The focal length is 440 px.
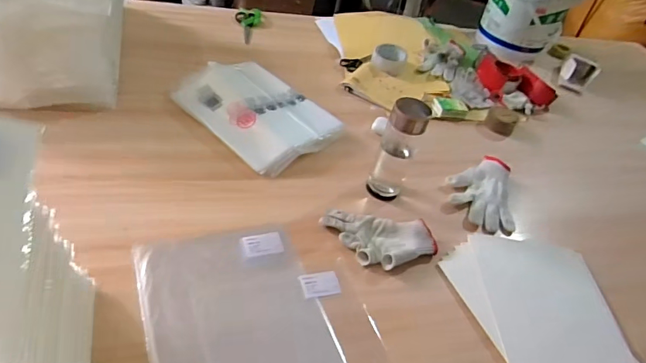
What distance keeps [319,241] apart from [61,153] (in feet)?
1.52

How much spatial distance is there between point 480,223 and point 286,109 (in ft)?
1.45

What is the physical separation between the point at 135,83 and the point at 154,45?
0.19m

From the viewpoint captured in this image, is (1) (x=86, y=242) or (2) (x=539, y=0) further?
(2) (x=539, y=0)

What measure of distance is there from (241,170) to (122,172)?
0.21 metres

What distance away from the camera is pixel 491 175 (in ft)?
2.93

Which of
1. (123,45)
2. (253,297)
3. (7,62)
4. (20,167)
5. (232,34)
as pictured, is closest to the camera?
(20,167)

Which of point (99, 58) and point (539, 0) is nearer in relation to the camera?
point (99, 58)

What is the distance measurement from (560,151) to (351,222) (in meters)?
0.91

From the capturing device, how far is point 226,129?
0.87 metres

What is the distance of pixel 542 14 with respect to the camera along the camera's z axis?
1.25 meters

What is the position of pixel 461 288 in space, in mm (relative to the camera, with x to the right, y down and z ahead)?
(218, 170, 700)

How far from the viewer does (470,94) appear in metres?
1.15

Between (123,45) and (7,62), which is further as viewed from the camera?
(123,45)

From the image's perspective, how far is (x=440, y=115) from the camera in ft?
3.43

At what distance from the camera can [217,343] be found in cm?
56.8

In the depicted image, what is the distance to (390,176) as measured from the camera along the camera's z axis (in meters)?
0.81

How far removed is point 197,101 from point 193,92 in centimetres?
2.8

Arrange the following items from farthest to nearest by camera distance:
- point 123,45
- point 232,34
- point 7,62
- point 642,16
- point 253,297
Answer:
point 642,16, point 232,34, point 123,45, point 7,62, point 253,297

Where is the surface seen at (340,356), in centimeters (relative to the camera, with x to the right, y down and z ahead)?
(2.3, 23.4, 58.3)

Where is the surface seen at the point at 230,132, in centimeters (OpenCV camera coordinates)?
(-18.0, -9.4, 86.1)

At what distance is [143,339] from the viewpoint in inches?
21.82

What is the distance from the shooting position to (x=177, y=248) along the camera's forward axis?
664mm
